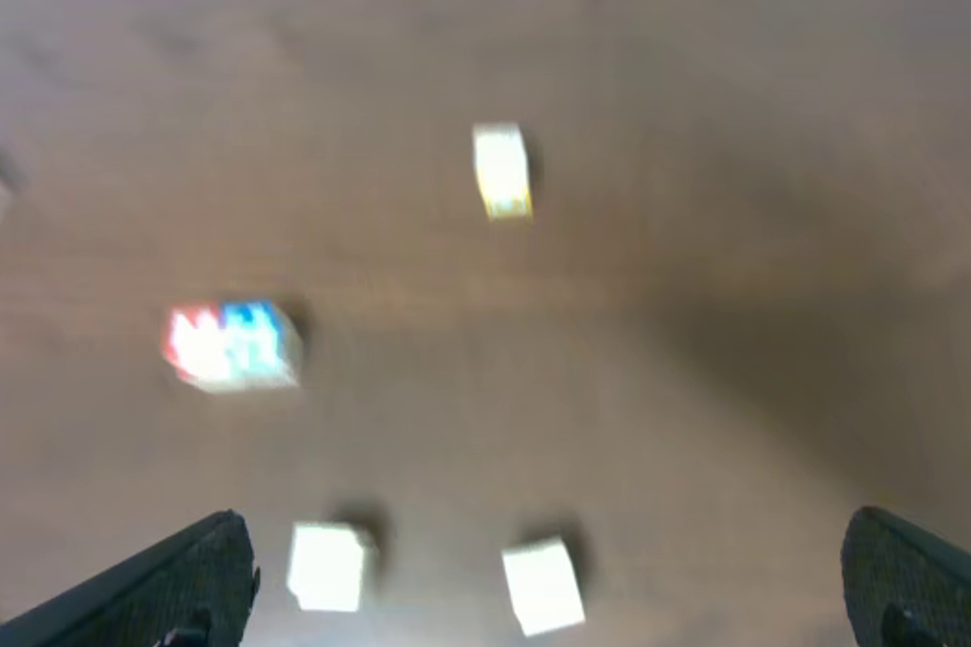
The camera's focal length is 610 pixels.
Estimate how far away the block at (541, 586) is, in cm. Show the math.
Real size ≈ 3.2 cm
Endpoints: (511, 594), (576, 578)
Apparent size = √((576 − 511)² + (594 − 578)²) = 67 px
Distance = focal length × real size / apparent size = 610 × 3.2 / 67 = 29.1 cm
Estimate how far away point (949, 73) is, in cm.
41.9
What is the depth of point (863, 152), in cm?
40.0
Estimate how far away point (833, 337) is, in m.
0.36
